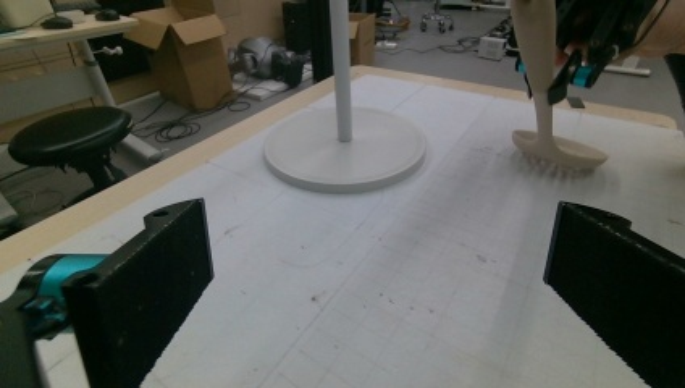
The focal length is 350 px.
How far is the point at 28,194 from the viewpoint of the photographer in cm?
158.0

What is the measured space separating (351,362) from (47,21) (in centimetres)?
168.3

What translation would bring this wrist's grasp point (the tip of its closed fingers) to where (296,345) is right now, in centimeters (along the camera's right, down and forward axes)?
(-4.2, 9.7, 12.9)

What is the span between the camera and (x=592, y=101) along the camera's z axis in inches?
87.00

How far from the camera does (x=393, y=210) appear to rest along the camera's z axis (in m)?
0.359

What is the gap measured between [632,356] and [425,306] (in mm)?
207

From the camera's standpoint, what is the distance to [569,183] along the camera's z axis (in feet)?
1.280

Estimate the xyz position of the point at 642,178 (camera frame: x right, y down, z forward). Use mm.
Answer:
(340, -18, 395)

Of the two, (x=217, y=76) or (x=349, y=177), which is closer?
(x=349, y=177)

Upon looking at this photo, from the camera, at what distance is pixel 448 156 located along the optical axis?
446mm

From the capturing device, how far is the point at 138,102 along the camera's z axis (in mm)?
2360

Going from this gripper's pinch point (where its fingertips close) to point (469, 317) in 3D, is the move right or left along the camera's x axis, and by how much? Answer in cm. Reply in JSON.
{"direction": "right", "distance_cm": 8.3}

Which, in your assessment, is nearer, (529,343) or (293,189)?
(529,343)

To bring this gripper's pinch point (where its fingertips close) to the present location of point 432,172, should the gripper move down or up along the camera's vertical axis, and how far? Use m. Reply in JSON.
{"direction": "up", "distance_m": 0.033}

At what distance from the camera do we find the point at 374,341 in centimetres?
24.4

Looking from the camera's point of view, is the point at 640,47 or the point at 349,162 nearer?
the point at 640,47

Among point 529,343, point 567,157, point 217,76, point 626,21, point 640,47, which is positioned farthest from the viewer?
point 217,76

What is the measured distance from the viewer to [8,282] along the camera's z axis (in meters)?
0.296

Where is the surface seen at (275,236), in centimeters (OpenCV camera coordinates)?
(-6.4, 4.0, 33.3)

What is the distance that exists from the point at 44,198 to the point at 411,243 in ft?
6.119

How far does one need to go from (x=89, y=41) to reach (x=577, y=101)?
2.298 metres

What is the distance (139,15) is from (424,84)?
2.099 m

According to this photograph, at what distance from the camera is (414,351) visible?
237 mm

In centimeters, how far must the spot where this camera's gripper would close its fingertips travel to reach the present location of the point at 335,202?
25.9

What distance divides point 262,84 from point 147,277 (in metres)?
2.646

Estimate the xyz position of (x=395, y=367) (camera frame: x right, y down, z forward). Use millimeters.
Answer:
(34, 114, 229)

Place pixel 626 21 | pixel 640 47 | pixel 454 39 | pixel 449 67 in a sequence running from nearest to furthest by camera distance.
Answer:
pixel 626 21 < pixel 640 47 < pixel 449 67 < pixel 454 39
